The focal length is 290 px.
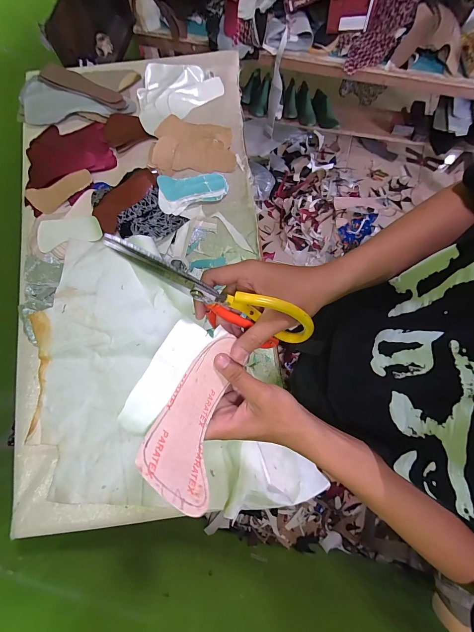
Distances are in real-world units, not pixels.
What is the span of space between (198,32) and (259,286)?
1.21 metres

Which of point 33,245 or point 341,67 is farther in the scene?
point 341,67

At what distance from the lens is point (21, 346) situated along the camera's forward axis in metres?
0.66

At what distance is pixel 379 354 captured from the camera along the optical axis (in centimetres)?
29.1

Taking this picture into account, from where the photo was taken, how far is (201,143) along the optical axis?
749 millimetres

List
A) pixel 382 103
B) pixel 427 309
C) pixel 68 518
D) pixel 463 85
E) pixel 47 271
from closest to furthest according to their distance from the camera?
pixel 427 309, pixel 68 518, pixel 47 271, pixel 463 85, pixel 382 103

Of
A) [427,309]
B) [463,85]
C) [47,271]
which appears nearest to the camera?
[427,309]

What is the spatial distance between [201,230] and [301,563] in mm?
1234

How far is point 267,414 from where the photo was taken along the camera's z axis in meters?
0.28

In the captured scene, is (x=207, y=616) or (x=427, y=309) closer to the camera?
(x=427, y=309)

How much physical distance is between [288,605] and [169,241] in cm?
111.4

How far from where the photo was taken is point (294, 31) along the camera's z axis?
38.42 inches

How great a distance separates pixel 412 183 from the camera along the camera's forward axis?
1.63 meters

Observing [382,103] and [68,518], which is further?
[382,103]

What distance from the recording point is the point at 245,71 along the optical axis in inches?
56.06

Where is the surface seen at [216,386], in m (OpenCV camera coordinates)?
(-0.021, 0.074, 0.300)

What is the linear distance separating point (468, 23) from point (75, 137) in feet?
4.48

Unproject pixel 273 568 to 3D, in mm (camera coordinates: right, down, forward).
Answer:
(128, 885, 1000)

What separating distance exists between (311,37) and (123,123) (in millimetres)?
756

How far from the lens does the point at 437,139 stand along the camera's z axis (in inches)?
51.56

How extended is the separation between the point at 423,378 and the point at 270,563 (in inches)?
44.86

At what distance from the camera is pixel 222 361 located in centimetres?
29.6

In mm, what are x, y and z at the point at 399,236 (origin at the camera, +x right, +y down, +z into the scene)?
(185, -91, 324)
